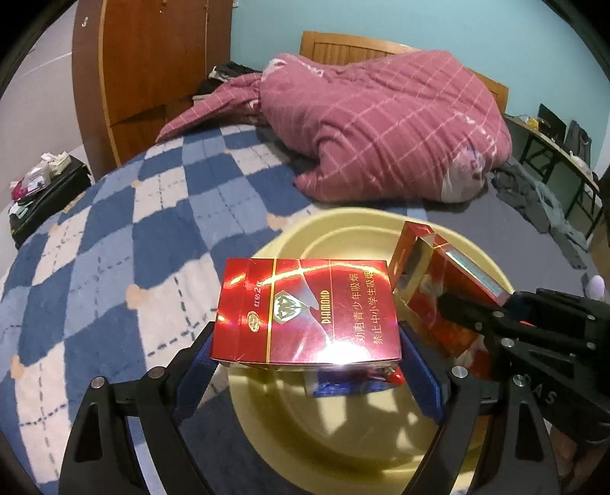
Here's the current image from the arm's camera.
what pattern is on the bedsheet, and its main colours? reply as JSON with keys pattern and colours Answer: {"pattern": "checked", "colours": ["blue", "white"]}
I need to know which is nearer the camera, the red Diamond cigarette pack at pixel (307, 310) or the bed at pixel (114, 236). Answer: the red Diamond cigarette pack
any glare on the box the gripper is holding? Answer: Yes, there's a bright reflection along its lower edge and a streak near the top.
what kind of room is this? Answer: a bedroom
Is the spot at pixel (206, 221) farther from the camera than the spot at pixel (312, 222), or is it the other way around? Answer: Probably the spot at pixel (206, 221).
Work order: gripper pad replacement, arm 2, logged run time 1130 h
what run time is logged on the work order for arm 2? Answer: 1130 h
